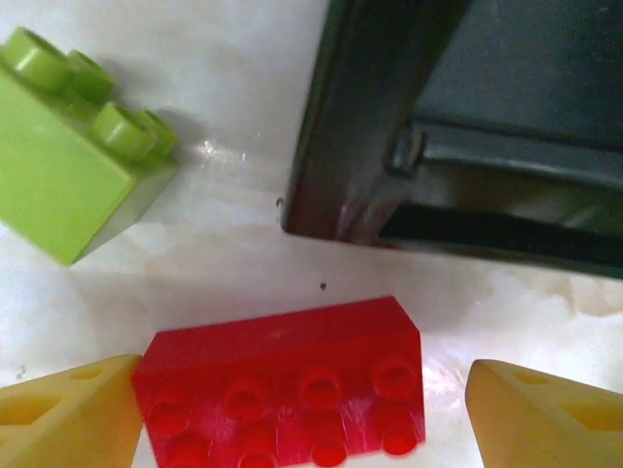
1. Give the horizontal offset in the image from the fingertips to the red lego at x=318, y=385. Report lengths in m.
right 0.002 m
